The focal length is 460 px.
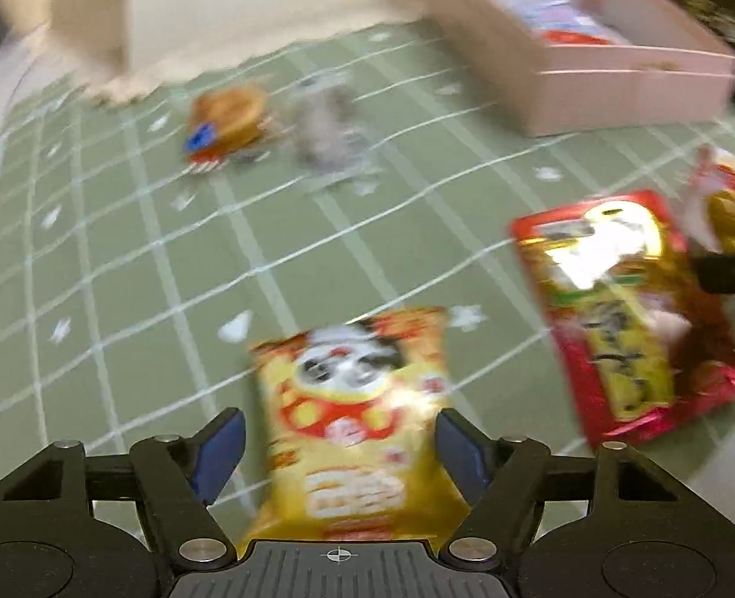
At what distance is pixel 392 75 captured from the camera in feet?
0.955

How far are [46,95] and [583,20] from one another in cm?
54.4

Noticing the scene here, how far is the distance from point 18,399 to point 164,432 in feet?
0.319

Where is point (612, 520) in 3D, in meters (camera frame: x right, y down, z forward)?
(0.042, 0.037, 0.062)

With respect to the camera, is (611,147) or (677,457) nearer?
(677,457)

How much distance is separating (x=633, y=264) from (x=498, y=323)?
76mm

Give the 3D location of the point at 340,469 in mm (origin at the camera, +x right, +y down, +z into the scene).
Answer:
(-8, 54, 138)

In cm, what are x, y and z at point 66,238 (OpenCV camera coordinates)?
(-18.4, -3.8, 23.5)

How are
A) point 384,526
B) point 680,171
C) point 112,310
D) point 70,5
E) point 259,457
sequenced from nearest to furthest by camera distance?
point 384,526 → point 259,457 → point 112,310 → point 680,171 → point 70,5

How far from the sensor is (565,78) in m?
0.235

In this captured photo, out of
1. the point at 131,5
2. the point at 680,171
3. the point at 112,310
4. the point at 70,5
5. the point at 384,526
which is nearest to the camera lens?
the point at 384,526

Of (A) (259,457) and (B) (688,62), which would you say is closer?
(A) (259,457)

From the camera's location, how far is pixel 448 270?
203 millimetres

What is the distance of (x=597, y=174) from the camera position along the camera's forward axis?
23.1 cm

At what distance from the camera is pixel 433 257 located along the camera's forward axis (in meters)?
0.207

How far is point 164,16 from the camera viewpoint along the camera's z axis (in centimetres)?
32.2

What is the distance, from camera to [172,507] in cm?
6.7

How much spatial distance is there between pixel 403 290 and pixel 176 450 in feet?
0.420

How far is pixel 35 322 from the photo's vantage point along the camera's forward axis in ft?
0.672

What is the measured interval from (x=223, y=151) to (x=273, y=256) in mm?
92

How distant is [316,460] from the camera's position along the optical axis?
0.457 ft

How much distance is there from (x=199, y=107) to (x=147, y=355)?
16.3cm

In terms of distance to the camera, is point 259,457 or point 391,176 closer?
point 259,457
